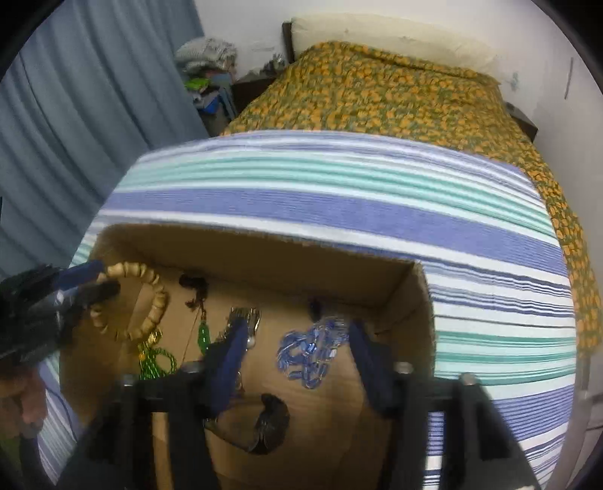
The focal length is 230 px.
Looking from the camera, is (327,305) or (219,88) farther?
(219,88)

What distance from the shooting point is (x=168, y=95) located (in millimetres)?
1093

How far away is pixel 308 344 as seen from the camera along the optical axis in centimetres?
18.7

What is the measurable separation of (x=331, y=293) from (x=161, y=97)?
5.556ft

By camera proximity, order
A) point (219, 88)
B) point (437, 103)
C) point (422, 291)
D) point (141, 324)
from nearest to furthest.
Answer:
point (422, 291), point (141, 324), point (437, 103), point (219, 88)

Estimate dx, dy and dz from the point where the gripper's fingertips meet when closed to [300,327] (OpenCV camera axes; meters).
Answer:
(0.002, 0.022, 0.067)

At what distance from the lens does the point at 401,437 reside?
44 mm

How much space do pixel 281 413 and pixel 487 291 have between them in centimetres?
22.9

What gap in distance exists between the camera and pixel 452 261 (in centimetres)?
20.3

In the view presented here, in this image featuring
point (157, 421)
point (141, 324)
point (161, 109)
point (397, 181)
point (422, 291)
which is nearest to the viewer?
point (422, 291)

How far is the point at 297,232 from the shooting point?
25.2cm

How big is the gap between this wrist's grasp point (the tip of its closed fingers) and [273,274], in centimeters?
6.2

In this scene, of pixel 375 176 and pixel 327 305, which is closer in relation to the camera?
pixel 327 305

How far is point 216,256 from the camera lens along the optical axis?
18.1cm

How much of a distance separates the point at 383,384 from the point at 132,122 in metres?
1.690

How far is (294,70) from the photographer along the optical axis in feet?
4.003

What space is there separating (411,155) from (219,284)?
0.311 metres

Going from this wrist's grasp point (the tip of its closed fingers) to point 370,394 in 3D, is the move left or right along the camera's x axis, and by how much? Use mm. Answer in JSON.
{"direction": "right", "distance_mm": 27}

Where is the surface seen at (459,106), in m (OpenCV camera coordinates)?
(1.005, -0.948, 0.914)

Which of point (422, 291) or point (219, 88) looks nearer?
point (422, 291)

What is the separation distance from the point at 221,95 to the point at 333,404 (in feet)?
6.963

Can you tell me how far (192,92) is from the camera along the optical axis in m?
1.312

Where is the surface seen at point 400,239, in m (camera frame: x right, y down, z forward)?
(0.109, -0.022, 0.225)

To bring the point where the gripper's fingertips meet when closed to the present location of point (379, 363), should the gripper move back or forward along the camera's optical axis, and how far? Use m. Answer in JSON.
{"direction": "back", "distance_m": 0.051}

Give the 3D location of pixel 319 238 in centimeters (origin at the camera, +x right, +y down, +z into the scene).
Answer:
(2.4, -2.3, 24.4)

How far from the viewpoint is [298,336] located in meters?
0.191

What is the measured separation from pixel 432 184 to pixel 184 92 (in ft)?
5.758
